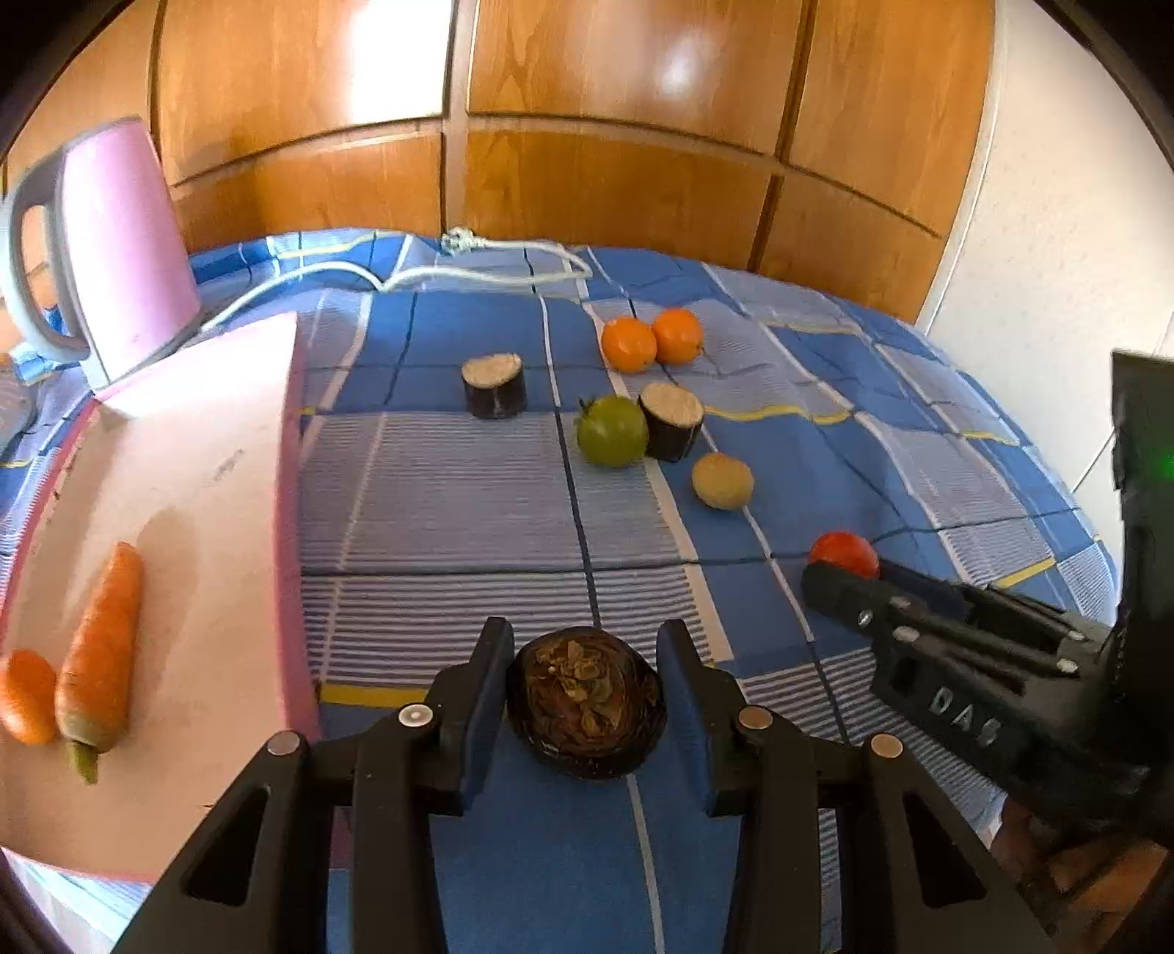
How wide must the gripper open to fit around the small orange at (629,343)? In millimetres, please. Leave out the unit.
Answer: 35
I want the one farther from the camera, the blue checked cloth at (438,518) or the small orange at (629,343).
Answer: small orange
